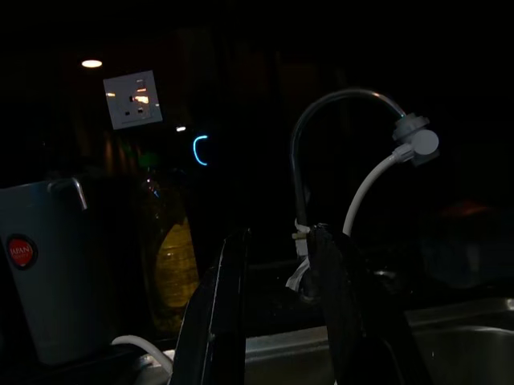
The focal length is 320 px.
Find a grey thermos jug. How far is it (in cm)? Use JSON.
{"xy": [49, 232], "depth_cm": 39.7}
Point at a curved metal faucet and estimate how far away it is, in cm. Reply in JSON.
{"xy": [348, 92], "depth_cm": 40.3}
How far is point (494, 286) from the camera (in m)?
0.445
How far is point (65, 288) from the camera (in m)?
0.405
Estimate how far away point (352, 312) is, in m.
0.070
